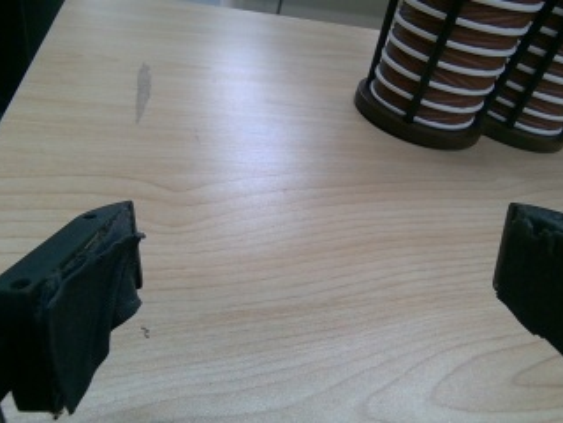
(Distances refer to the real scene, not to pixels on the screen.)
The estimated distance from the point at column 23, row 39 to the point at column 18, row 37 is 0.6 inches.
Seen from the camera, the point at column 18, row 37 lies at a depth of 44.1 inches.
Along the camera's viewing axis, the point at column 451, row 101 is 10.7 inches out.
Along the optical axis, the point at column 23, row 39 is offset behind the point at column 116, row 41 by 31.4 inches.
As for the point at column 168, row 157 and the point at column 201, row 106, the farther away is the point at column 201, row 106.
